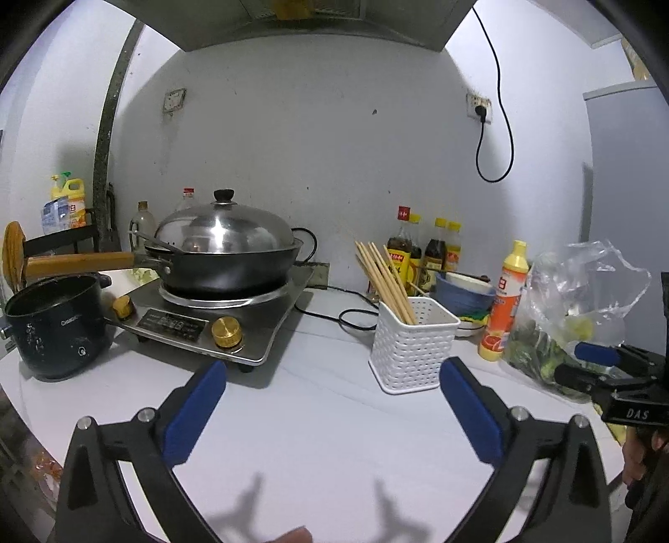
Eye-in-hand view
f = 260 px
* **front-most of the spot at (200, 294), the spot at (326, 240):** The spot at (200, 294).
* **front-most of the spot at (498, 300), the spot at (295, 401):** The spot at (295, 401).
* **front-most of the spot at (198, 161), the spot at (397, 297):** The spot at (397, 297).
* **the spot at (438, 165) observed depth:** 0.64 metres.
